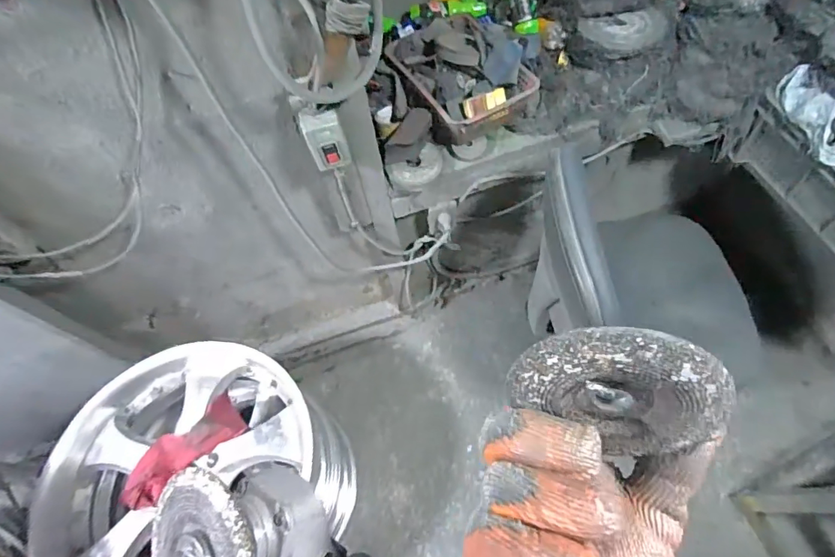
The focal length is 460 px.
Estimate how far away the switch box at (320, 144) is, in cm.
78.1
